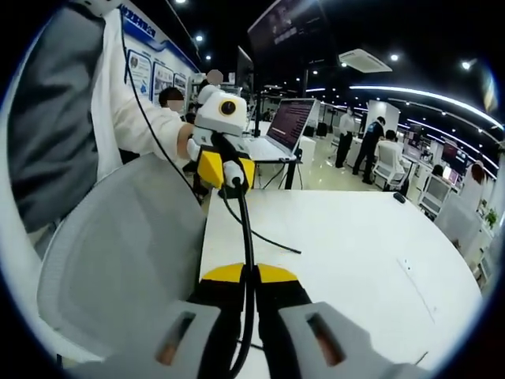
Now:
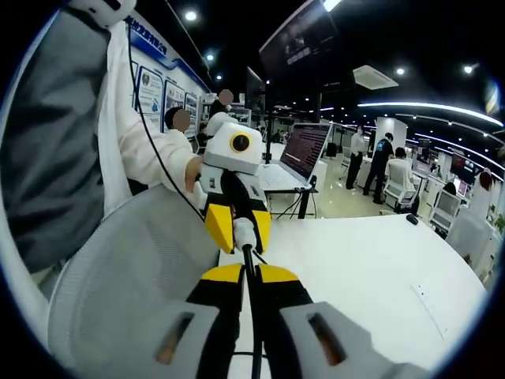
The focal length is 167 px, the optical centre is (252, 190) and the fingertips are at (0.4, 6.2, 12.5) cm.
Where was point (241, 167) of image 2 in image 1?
[228, 129]
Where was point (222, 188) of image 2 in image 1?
[212, 143]
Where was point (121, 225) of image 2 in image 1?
[113, 189]
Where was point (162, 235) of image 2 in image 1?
[152, 200]
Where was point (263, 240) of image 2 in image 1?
[249, 180]
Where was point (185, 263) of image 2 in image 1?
[173, 228]
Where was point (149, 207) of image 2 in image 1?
[140, 173]
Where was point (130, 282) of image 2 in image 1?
[120, 244]
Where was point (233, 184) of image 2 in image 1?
[221, 141]
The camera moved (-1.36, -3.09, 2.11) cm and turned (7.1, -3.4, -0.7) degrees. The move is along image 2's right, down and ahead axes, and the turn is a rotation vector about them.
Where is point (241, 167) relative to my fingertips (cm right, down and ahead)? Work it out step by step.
In image 1: (228, 129)
Lens distortion: too large to triangulate
Estimated depth ≈ 23.2 cm
Right of the camera = (x - centre x) · depth / focal length = (241 - 252) · 23.2 / 167 = -1.5 cm
Down from the camera = (y - centre y) · depth / focal length = (167 - 190) · 23.2 / 167 = -3.2 cm
From the fingertips = (right, down, depth) - fingertips = (-1.5, -3.2, 23.2) - (0.4, 6.2, 12.5) = (-1.9, -9.4, 10.7) cm
Is that point where the fingertips would close? no
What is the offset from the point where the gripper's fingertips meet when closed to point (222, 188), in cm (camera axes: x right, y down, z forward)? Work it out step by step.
In image 1: (212, 143)
Lens distortion: too large to triangulate
Estimated depth ≈ 19.8 cm
Right of the camera = (x - centre x) · depth / focal length = (222 - 252) · 19.8 / 167 = -3.6 cm
Down from the camera = (y - centre y) · depth / focal length = (188 - 190) · 19.8 / 167 = -0.2 cm
From the fingertips = (right, down, depth) - fingertips = (-3.6, -0.2, 19.8) - (0.4, 6.2, 12.5) = (-4.0, -6.4, 7.3) cm
Is that point where the fingertips would close? no
